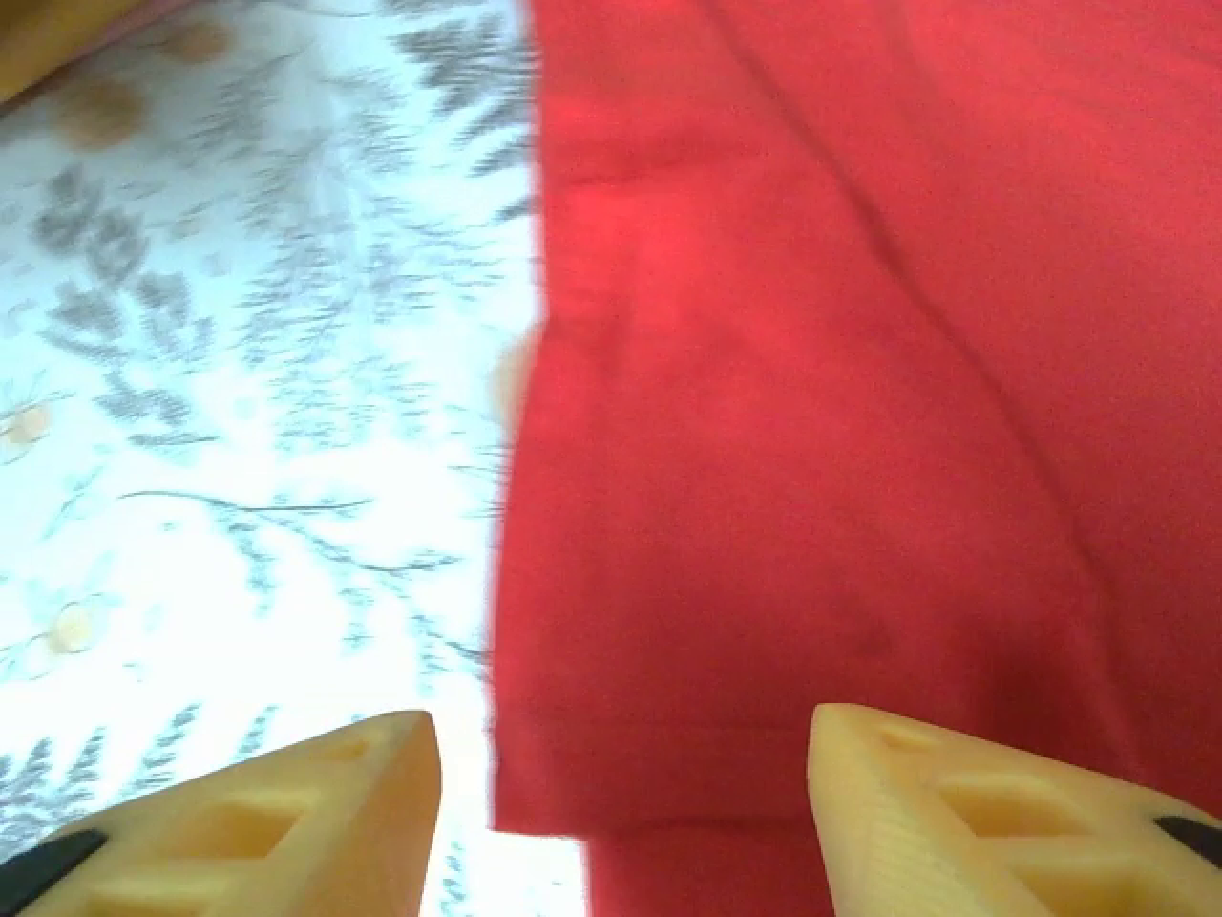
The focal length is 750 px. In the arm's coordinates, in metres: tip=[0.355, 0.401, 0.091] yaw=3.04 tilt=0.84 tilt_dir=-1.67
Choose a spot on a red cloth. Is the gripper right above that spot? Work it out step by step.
Red cloth: pixel (871, 434)
Spot straight below the gripper: (626, 755)
Gap right in the picture ~ 0.058 m
Gap up in the picture ~ 0.068 m
Picture right, in the arm's axes = (cos(yaw), sin(yaw)) = (cos(3.04), sin(3.04)) = (-0.995, 0.101)
Picture up, in the arm's axes = (-sin(yaw), cos(yaw)) = (-0.101, -0.995)
Move = gap right * picture right + gap up * picture up = 0.058 * (-0.995, 0.101) + 0.068 * (-0.101, -0.995) = (-0.065, -0.062) m
Goal = tip + move = (0.355, 0.401) + (-0.065, -0.062) = (0.290, 0.339) m
Distance to move = sqrt((-0.065)**2 + (-0.062)**2) = 0.090 m
Lined up (within 0.02 m)? 0.090 >= 0.02, so no
